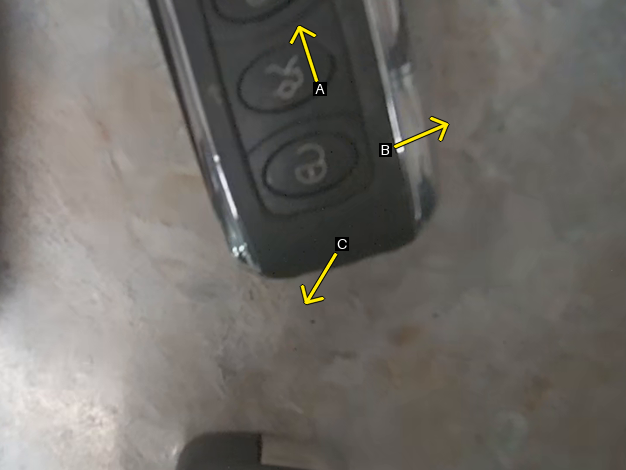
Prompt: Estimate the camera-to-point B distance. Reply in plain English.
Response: Point B sits 10.7 cm from the camera.

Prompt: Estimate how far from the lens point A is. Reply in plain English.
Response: In camera coordinates, point A has a depth of 8.1 cm.

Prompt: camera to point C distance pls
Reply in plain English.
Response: From where the picture was taken, point C is about 11.1 cm away.

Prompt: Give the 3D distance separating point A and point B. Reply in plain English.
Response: Point A and point B sit about 3.7 cm from each other.

